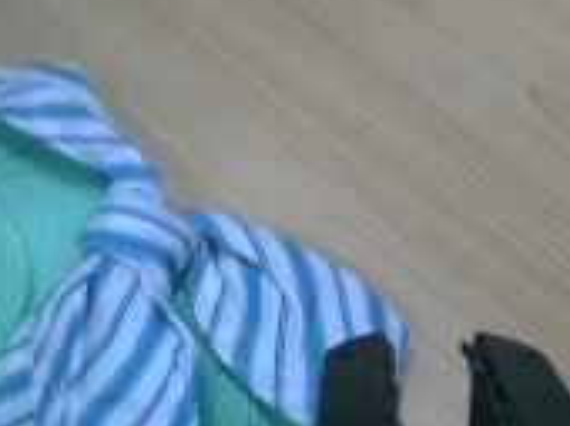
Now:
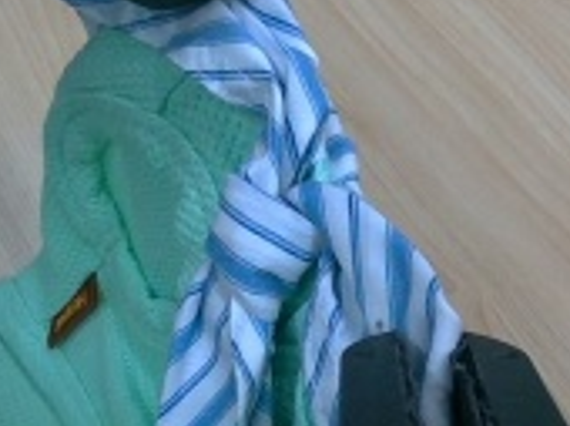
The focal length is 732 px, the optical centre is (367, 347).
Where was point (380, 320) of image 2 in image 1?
moved
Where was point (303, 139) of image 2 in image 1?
moved
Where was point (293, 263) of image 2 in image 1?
moved
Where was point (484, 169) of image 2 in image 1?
out of view
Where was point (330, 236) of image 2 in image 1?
moved
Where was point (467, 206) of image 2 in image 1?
out of view
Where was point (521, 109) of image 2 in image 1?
out of view
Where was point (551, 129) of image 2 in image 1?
out of view
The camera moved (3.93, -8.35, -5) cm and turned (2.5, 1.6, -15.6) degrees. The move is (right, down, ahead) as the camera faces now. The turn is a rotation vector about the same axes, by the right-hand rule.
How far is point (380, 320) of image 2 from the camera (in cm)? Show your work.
Same point in image 1: it moved, so can't triangulate
Depth ≈ 9.5 cm
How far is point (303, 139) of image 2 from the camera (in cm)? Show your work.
Same point in image 1: it moved, so can't triangulate
Depth ≈ 11.2 cm
